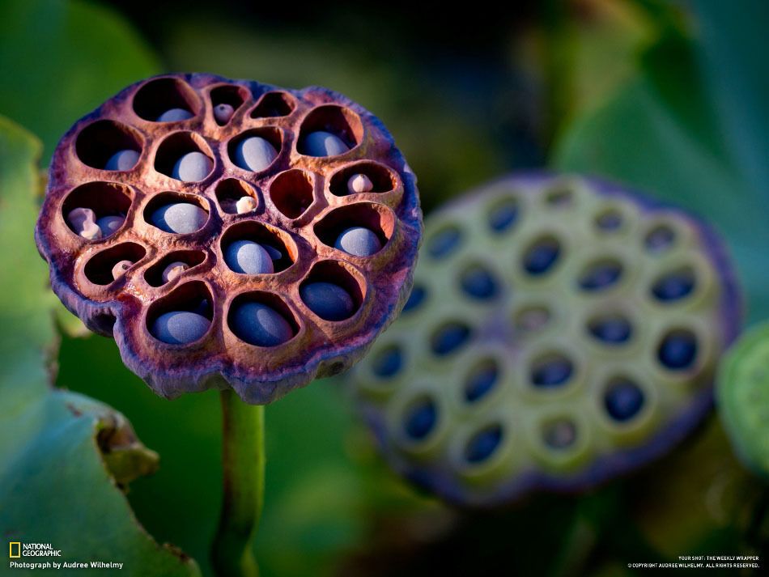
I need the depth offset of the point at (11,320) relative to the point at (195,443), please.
around -0.060 m

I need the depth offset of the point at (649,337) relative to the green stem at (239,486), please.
around 0.097 m

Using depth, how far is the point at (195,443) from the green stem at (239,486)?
around 0.085 m

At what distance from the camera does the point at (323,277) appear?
around 0.265 m

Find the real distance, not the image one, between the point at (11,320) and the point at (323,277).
around 0.100 m

